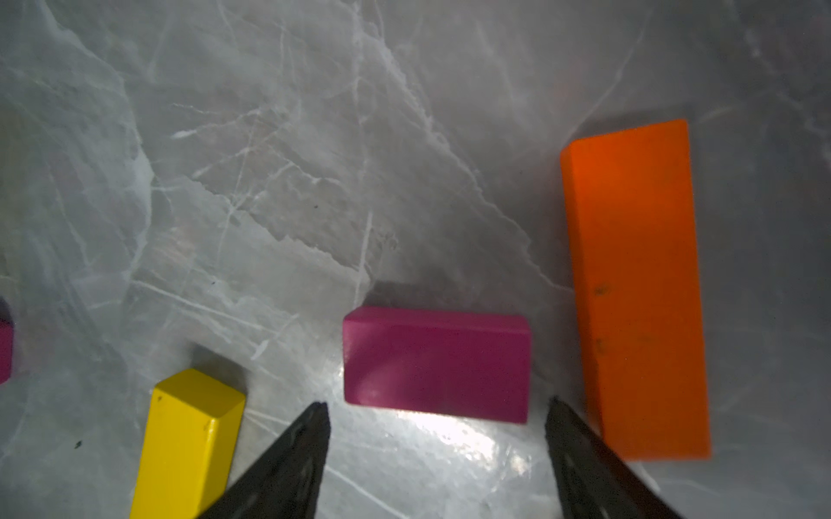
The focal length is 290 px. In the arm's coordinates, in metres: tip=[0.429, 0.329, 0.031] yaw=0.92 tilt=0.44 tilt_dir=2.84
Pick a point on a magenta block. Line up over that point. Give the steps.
Magenta block: at (435, 363)
Going straight down, the gripper lands at: (427, 420)
Error right in the image ≈ 0.002 m
Error up in the image ≈ 0.018 m
Image right, in the arm's axes = (cos(yaw), sin(yaw)) = (cos(0.92), sin(0.92)) = (0.606, 0.796)
Image up, in the arm's axes = (-sin(yaw), cos(yaw)) = (-0.796, 0.606)
Move = error right * image right + error up * image up = 0.002 * (0.606, 0.796) + 0.018 * (-0.796, 0.606) = (-0.013, 0.012) m
Goal = tip + move = (0.429, 0.329) + (-0.013, 0.012) = (0.416, 0.341) m
Distance to move = sqrt((-0.013)^2 + 0.012^2) = 0.018 m
Lined up before moving (within 0.02 m)? 0.018 < 0.02, so yes
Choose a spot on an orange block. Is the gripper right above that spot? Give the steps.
Orange block: at (636, 288)
Going straight down, the gripper lands at: (427, 420)
Error right in the image ≈ 0.059 m
Error up in the image ≈ 0.043 m
Image right, in the arm's axes = (cos(yaw), sin(yaw)) = (cos(0.92), sin(0.92)) = (0.606, 0.796)
Image up, in the arm's axes = (-sin(yaw), cos(yaw)) = (-0.796, 0.606)
Move = error right * image right + error up * image up = 0.059 * (0.606, 0.796) + 0.043 * (-0.796, 0.606) = (0.002, 0.073) m
Goal = tip + move = (0.429, 0.329) + (0.002, 0.073) = (0.431, 0.402) m
Distance to move = sqrt(0.002^2 + 0.073^2) = 0.073 m
Lined up (within 0.02 m)? 0.073 >= 0.02, so no
